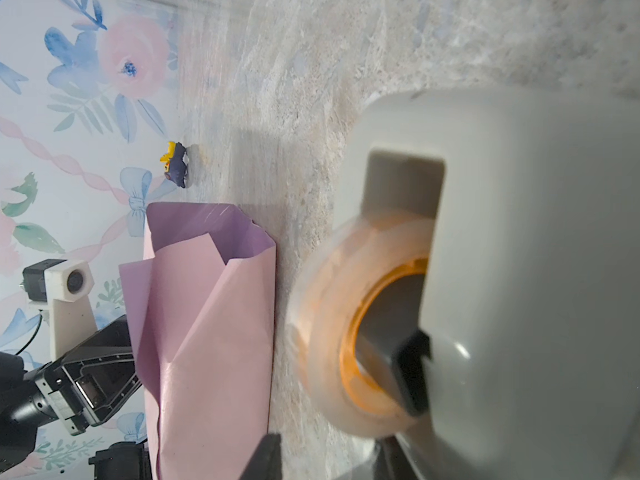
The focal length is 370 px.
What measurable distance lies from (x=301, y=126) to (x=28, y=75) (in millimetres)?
727

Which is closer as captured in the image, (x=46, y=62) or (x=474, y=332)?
(x=474, y=332)

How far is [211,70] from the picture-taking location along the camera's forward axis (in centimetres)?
44.9

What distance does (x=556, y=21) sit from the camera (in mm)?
91

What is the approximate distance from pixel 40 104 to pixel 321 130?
2.447ft

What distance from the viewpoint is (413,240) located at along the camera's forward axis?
0.072 metres

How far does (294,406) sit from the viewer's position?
0.805 feet

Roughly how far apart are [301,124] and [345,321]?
0.175 metres

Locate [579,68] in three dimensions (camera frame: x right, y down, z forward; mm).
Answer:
(61, -38, 87)

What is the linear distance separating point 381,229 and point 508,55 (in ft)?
0.227

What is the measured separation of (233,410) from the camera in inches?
10.50

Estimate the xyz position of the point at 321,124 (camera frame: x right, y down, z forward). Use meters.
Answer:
(0.001, -0.059, 0.205)

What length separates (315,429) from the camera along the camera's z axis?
21.8 cm

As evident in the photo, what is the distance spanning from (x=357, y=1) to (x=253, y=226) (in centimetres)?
18.5

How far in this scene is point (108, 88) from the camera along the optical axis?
752 mm

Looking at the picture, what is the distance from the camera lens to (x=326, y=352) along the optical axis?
0.074 metres

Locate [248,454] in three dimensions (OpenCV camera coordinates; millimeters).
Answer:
(-54, 153, 286)

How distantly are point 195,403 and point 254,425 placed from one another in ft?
0.189

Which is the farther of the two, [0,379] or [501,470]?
[0,379]

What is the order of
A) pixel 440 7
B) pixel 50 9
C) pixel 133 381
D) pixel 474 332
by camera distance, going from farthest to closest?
pixel 50 9 > pixel 133 381 > pixel 440 7 > pixel 474 332

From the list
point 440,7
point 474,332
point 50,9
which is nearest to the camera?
point 474,332

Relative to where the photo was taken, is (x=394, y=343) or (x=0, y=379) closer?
(x=394, y=343)

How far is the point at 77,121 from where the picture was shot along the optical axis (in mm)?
741
